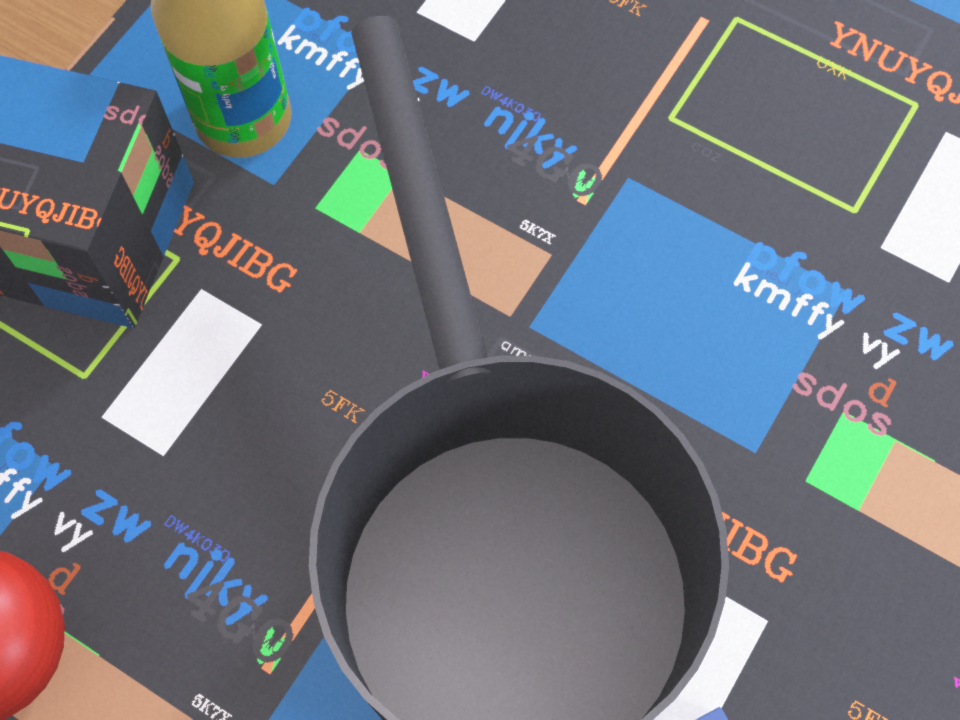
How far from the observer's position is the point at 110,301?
64.2 centimetres

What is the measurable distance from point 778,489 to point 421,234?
217 mm

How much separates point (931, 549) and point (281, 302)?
345 millimetres

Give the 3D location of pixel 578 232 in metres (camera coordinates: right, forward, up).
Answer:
(0.052, 0.690, 0.068)

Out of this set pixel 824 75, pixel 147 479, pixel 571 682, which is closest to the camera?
pixel 571 682

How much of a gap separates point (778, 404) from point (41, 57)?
1.195m

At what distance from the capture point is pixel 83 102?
62.1 cm

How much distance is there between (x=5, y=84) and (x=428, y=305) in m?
0.240

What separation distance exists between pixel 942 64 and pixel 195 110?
16.24 inches

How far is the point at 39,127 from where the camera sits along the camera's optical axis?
61.6cm

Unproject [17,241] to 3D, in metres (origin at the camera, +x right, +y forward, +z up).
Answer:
(-0.214, 0.602, 0.055)

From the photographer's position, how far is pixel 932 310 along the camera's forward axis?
67.1 cm

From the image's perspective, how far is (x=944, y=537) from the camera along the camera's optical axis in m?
0.624

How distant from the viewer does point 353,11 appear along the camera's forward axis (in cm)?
74.7

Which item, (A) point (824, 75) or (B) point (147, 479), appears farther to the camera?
(A) point (824, 75)

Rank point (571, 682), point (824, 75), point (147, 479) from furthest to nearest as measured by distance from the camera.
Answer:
point (824, 75), point (147, 479), point (571, 682)

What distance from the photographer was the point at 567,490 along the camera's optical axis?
2.069 ft

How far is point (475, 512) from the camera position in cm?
62.7

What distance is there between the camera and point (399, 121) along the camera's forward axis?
58.2cm

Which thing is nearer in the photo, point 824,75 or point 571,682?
point 571,682

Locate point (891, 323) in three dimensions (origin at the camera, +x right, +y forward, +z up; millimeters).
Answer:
(211, 668, 19)

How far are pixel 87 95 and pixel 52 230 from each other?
2.90 inches
